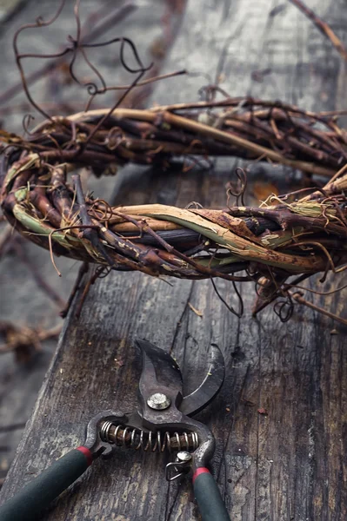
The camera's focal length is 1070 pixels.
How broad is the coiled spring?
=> 1 cm
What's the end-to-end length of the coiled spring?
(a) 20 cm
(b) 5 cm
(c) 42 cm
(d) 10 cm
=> b
